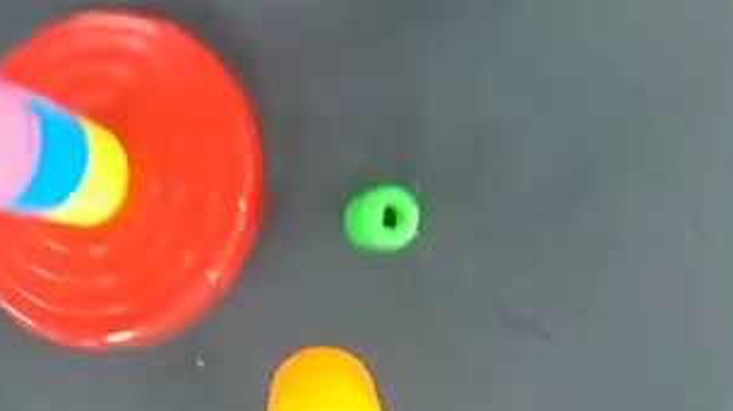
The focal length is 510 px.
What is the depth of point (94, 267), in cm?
22.1
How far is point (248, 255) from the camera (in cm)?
25.4
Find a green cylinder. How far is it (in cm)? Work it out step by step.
Position in the image: (380, 215)
Opposite edges: (382, 186), (382, 251)
Span in pixels = 251 - 186 = 65 px
Physical span ≈ 2.7 cm
Distance = focal length · physical span / span in pixels = 510 · 2.7 / 65 = 21.2 cm
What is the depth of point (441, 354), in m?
0.270
